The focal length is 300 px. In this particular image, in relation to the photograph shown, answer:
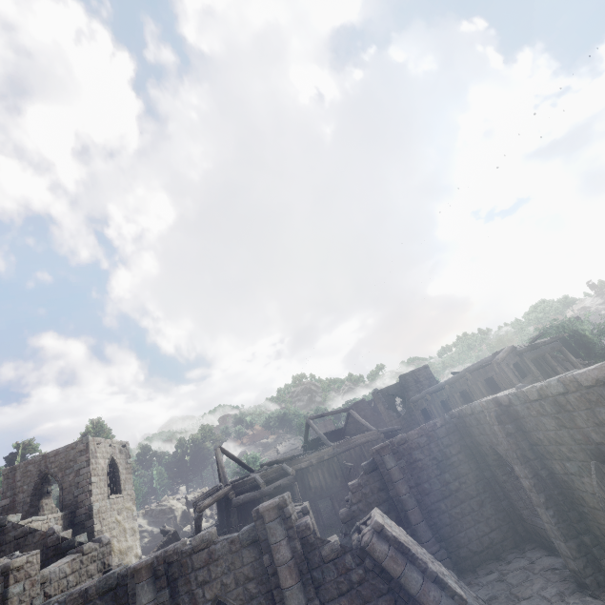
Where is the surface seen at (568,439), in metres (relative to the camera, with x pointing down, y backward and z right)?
(4.24, -9.32, 8.15)

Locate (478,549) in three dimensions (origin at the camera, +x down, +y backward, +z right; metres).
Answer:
(11.43, -14.01, 8.13)

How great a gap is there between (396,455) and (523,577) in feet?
19.8

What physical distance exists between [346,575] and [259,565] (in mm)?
2960

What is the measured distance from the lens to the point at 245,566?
10507 mm

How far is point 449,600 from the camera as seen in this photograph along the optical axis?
940cm

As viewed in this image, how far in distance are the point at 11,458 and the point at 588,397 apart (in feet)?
211

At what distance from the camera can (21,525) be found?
1596 cm

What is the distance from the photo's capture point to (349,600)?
990 centimetres

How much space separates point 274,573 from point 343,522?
19.0 feet

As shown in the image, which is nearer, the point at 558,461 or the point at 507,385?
the point at 558,461

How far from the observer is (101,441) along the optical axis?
24.6 meters

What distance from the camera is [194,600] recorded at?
33.5ft

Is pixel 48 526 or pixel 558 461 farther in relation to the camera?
pixel 48 526

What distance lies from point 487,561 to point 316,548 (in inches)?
356

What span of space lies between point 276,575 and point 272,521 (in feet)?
5.12

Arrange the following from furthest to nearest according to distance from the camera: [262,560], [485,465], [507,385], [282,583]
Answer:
1. [507,385]
2. [485,465]
3. [262,560]
4. [282,583]

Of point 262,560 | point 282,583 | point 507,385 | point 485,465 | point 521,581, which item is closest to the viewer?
point 282,583

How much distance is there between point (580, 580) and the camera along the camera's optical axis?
986cm

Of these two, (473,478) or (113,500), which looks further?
(113,500)

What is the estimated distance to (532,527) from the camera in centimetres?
1325

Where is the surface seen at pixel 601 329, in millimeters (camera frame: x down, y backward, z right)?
(3089, -33769, 33225)

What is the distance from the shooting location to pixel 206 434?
2607 inches
